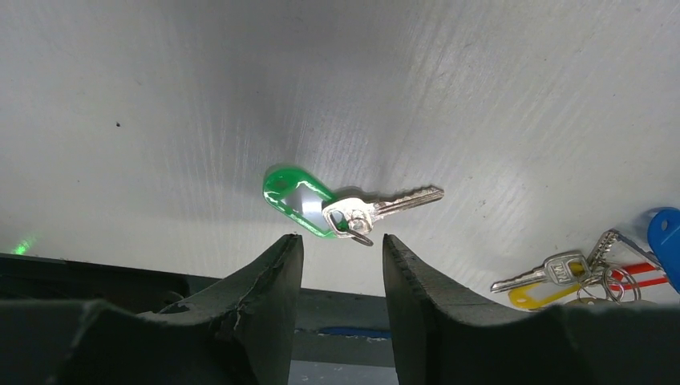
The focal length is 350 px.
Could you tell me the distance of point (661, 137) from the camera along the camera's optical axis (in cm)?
13.0

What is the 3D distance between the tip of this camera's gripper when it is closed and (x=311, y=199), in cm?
2.1

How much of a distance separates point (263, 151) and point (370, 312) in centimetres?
14.9

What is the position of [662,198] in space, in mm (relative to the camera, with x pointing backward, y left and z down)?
(-155, -143, 1)

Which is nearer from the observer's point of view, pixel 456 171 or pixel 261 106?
pixel 261 106

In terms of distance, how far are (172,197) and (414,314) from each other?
118 mm

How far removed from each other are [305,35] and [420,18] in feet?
0.109

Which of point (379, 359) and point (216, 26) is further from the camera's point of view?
point (379, 359)

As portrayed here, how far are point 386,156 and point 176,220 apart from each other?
10.2 centimetres

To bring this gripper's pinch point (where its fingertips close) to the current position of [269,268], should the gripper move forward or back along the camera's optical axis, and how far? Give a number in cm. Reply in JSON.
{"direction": "back", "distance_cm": 5.0}

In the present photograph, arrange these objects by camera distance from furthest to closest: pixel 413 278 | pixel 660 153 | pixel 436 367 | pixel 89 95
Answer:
pixel 660 153 > pixel 89 95 > pixel 413 278 > pixel 436 367

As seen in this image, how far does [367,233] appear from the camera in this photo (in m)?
0.167

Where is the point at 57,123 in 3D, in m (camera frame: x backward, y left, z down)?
(-0.122, 0.102, -0.026)

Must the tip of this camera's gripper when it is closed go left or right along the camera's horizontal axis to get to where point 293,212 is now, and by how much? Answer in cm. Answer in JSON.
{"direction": "left", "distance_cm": 2.1}

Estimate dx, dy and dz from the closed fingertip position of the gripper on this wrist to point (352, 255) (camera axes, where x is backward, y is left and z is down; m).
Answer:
(-0.036, -0.006, 0.013)

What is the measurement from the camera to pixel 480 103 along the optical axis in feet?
0.390

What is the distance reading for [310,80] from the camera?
0.112 m

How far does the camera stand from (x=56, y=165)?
0.136 meters

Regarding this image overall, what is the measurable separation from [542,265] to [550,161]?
0.260 feet

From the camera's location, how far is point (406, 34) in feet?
0.334

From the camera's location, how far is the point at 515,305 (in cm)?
21.7

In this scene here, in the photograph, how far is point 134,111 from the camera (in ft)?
0.390

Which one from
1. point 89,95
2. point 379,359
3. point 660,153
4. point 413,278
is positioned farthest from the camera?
point 379,359

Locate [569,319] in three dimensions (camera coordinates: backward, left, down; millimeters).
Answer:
(-33, -21, 12)

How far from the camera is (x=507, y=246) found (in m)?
0.181

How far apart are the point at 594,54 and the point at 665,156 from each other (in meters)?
0.065

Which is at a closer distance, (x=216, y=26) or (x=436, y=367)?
(x=436, y=367)
